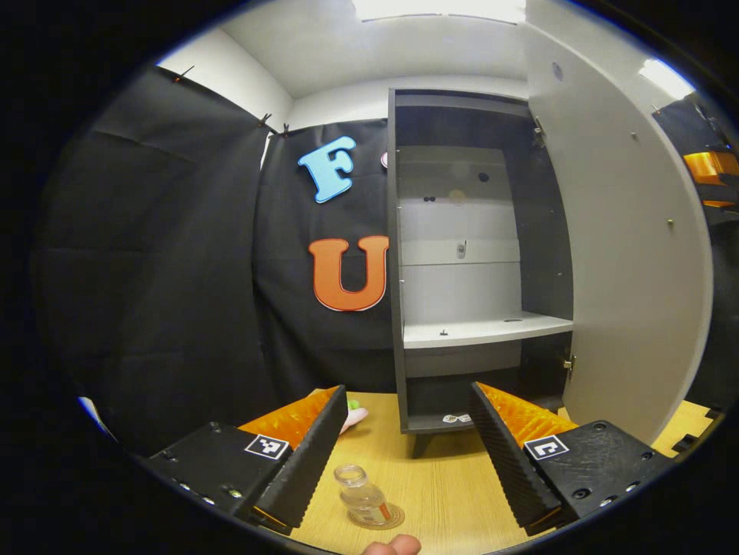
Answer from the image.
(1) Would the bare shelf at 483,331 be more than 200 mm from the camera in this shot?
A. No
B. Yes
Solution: B.
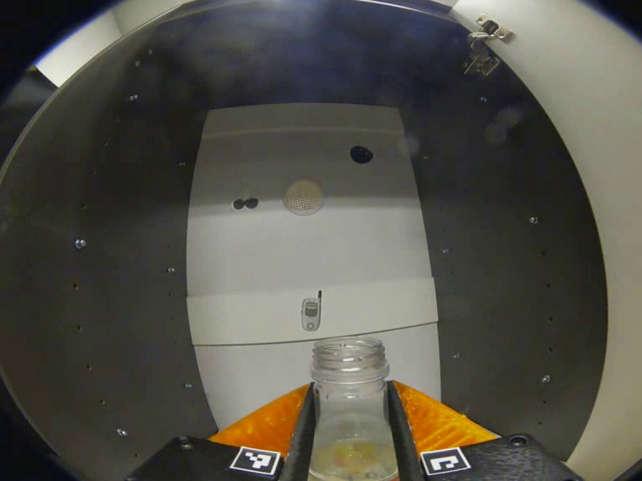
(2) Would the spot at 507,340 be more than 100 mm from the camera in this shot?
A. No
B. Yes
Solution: B.
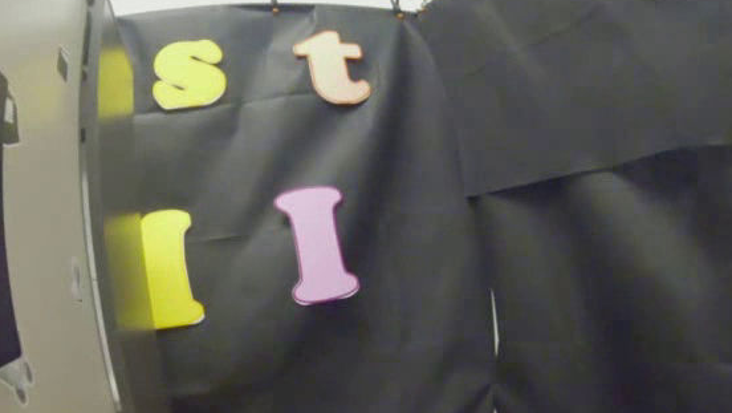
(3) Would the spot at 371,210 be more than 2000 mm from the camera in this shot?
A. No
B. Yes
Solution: A.
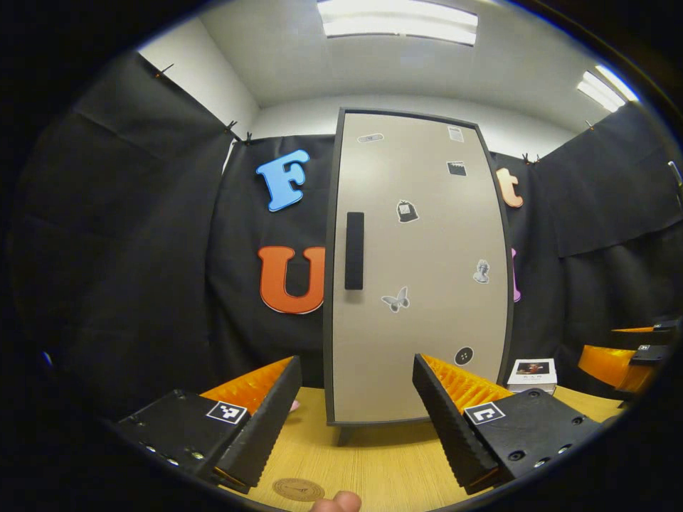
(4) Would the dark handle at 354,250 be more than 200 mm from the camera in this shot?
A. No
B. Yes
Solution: B.
